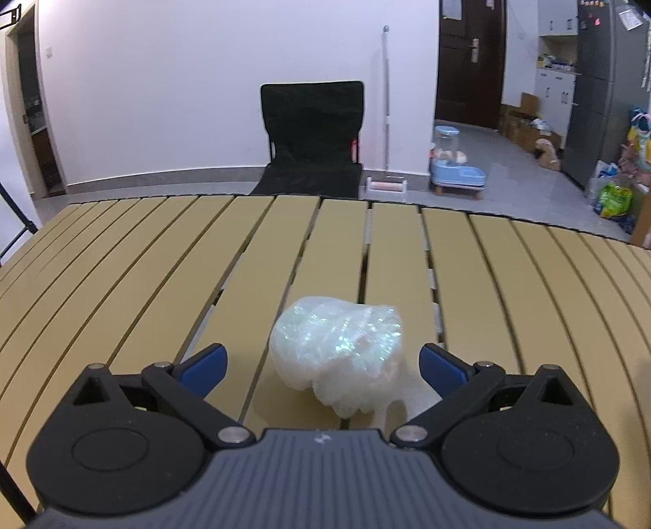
Prompt: From the camera, how far is the tan slatted table at column 122, row 276? Report lengths in centimeters.
Response: 26.3 cm.

Prompt: Let me know the depth of the black folding chair at column 311, row 134. Report lengths in centimeters.
Response: 96.8 cm.

Prompt: please estimate depth for the surface at column 440, row 47
Report lengths in centimeters.
Response: 257.0 cm.

Prompt: Camera distance of the surface at column 385, row 78? Report lengths in centimeters.
Response: 118.1 cm.

Prompt: the camera and the surface at column 186, row 179 less than 290 cm apart?
Response: Yes.

Prompt: What depth does the camera see the surface at column 342, row 44 at? Report lengths in centimeters.
Response: 110.6 cm.

